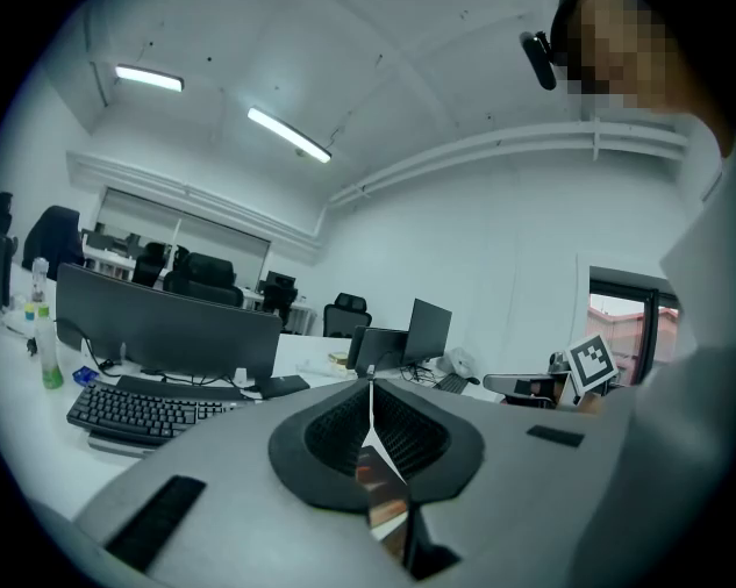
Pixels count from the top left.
Taking depth into account, what's the distance between the point at x=461, y=385 and the point at x=379, y=335? Roughly is fine.
Roughly 2 ft.
If you measured straight from the point at x=401, y=199 to the point at x=302, y=322 with a ruler, what would you get? Roughly is fine.
Roughly 9 ft.
How far away from the viewer does the point at x=302, y=322 sit? Roughly is fine.
Roughly 11 ft.
What is the distance between the point at x=288, y=220 and the point at x=230, y=246, measured point to point? Roughly is fine.
Roughly 4 ft.
